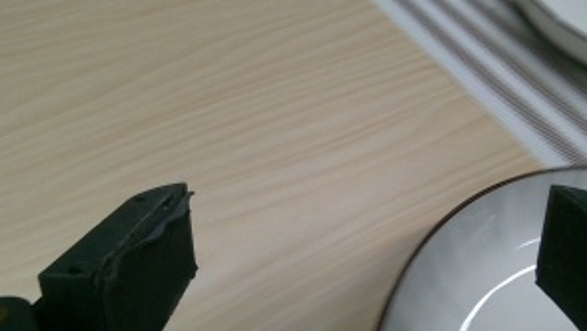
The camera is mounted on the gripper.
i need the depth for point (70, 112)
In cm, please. approx. 22.7 centimetres
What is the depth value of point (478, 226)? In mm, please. approx. 147 millimetres
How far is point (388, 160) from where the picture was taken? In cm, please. approx. 20.8 centimetres
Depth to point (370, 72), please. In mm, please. approx. 247 millimetres
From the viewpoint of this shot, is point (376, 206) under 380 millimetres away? yes
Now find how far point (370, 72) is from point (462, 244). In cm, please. approx. 13.1 centimetres
